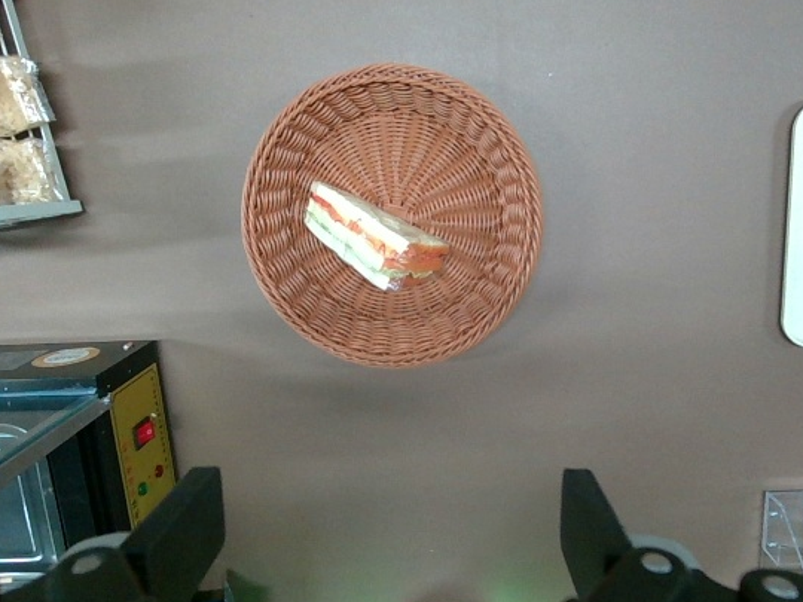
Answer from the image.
The real-world width of the basket is close to 29 centimetres.
The estimated distance from the sandwich at (373, 238) to the basket at (466, 150) is 15 centimetres.
